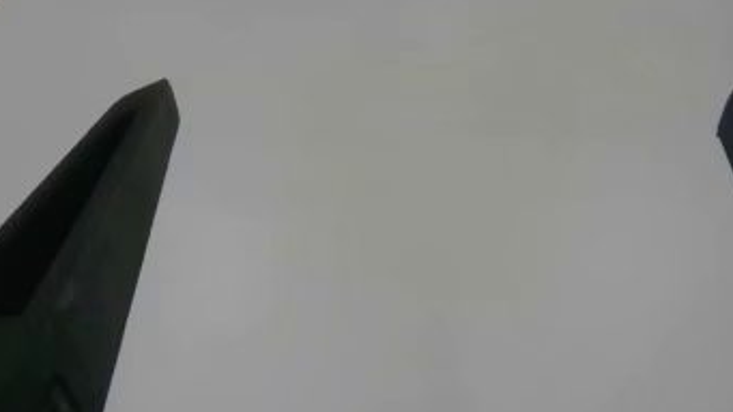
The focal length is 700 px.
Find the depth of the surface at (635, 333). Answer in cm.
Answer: ~25 centimetres
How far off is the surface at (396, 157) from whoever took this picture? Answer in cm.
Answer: ~31 centimetres
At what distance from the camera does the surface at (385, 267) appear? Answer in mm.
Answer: ~274 millimetres
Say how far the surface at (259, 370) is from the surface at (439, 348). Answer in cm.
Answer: ~6 centimetres
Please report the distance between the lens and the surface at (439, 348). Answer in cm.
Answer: ~25 centimetres
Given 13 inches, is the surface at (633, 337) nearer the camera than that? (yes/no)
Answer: yes
